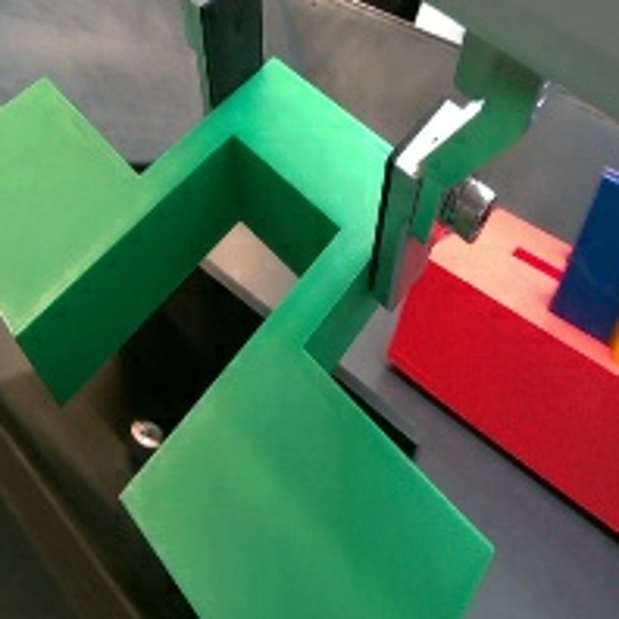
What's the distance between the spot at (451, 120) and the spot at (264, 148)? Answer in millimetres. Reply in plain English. The distance from the spot at (451, 120) to the spot at (264, 148) is 58 millimetres.
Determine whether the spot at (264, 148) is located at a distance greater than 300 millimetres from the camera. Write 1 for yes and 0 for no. 0
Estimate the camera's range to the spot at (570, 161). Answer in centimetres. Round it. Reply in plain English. The camera is separated from the spot at (570, 161) by 49 centimetres.
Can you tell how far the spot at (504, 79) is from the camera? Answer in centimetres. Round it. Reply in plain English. The spot at (504, 79) lies at roughly 9 centimetres from the camera.
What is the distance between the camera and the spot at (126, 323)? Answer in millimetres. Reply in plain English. The spot at (126, 323) is at a depth of 147 millimetres.
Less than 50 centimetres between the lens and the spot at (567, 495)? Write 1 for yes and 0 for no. 1
